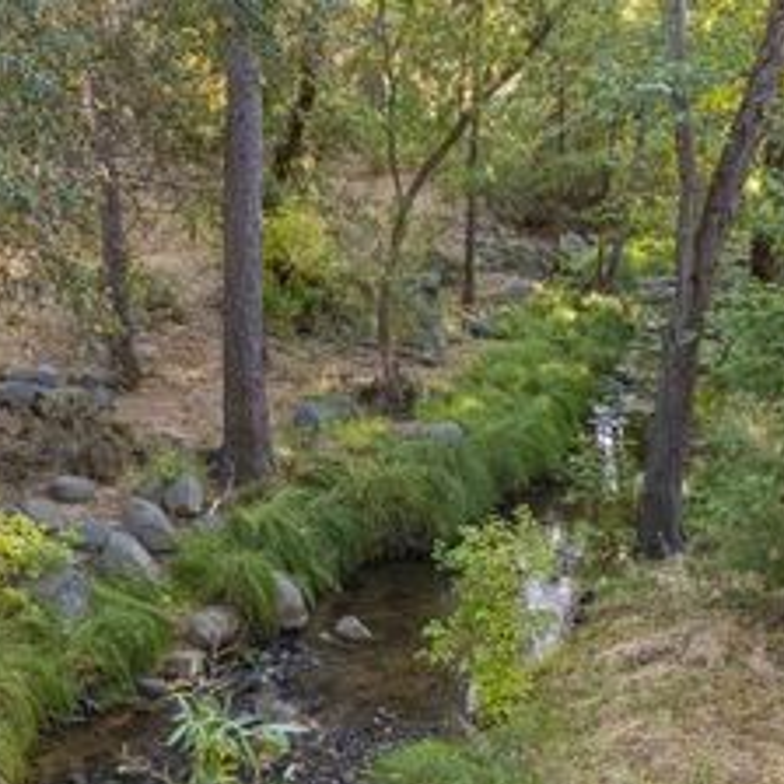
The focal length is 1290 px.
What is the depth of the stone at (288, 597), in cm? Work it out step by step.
Endpoints: (285, 572), (289, 630)
Actual size ≈ 38.4 cm
Size in pixels = √((289 - 285)² + (630 - 572)²) = 58 px
Depth = focal length × actual size / size in pixels = 1290 × 38.4 / 58 = 854.1 cm
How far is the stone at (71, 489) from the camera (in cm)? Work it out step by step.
Endpoints: (46, 487), (97, 492)
Actual size ≈ 35.1 cm
Size in pixels = √((97 - 46)² + (492 - 487)²) = 51 px
Depth = focal length × actual size / size in pixels = 1290 × 35.1 / 51 = 887.8 cm
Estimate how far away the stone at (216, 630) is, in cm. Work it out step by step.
Endpoints: (185, 626), (241, 626)
Actual size ≈ 35.0 cm
Size in pixels = 241 - 185 = 56 px
Depth = focal length × actual size / size in pixels = 1290 × 35.0 / 56 = 806.2 cm
